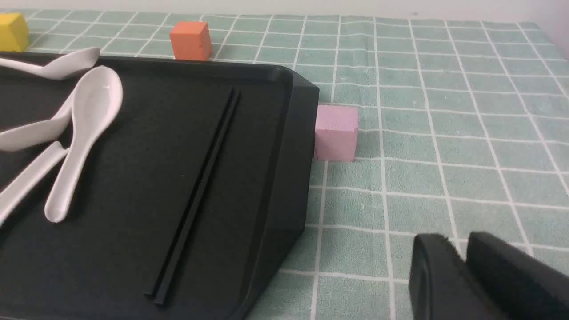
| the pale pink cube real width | 33 mm. |
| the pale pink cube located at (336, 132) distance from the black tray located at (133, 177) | 164 mm. |
